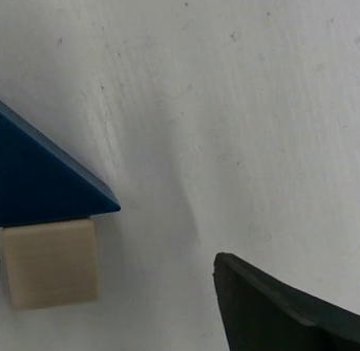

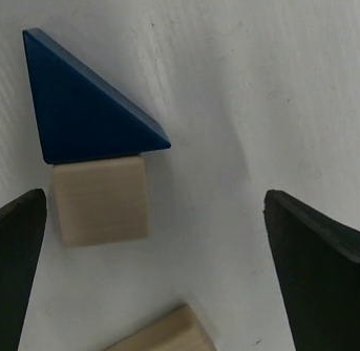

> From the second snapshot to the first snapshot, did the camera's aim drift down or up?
up
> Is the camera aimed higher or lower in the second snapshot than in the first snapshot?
lower
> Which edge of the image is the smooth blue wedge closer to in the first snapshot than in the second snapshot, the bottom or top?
bottom
